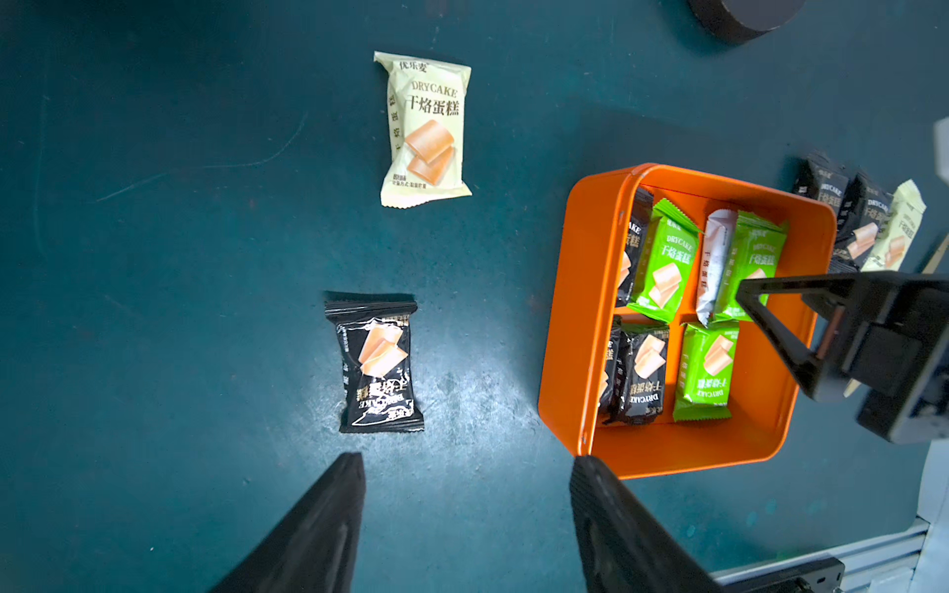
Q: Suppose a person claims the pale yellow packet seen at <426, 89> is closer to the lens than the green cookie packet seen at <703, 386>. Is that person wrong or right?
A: right
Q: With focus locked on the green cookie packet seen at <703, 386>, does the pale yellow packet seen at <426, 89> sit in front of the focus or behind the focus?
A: in front of the focus
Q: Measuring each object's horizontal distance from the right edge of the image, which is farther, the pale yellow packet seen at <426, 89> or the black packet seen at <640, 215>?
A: the pale yellow packet
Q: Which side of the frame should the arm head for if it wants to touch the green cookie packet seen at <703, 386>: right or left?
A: right
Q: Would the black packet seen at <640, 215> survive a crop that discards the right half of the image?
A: no
